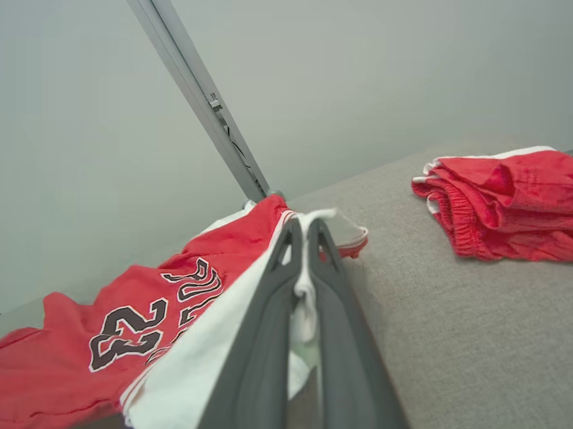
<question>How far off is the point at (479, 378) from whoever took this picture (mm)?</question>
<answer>Approximately 177 mm.</answer>
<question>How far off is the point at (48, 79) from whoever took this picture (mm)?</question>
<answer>Approximately 591 mm.</answer>
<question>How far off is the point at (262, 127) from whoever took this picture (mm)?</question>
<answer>Approximately 656 mm.</answer>
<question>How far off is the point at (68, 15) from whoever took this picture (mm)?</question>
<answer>Approximately 529 mm.</answer>
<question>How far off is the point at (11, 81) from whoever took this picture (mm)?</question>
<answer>Approximately 590 mm.</answer>
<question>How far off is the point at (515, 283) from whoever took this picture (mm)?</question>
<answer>Approximately 211 mm.</answer>
